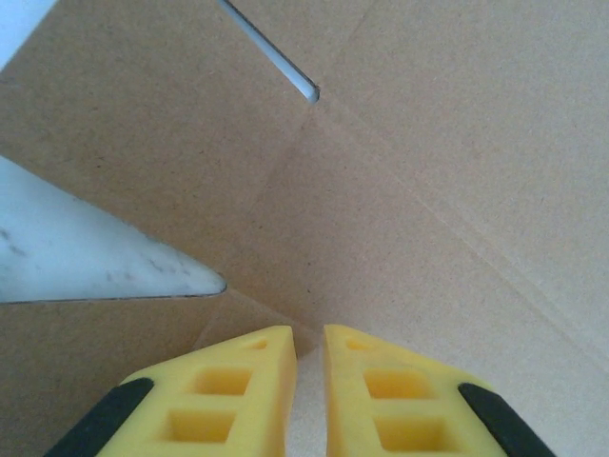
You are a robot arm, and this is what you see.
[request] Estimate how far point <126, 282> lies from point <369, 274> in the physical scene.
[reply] about 6.1 cm
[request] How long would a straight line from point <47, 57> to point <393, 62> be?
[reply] about 7.8 cm
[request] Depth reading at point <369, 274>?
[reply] about 10.3 cm
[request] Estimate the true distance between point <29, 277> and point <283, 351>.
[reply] about 5.0 cm
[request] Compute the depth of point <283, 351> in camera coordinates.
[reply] about 7.6 cm
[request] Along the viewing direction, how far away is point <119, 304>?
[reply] about 7.6 cm
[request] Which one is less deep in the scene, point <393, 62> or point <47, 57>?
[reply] point <47, 57>
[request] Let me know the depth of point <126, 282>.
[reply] about 7.6 cm
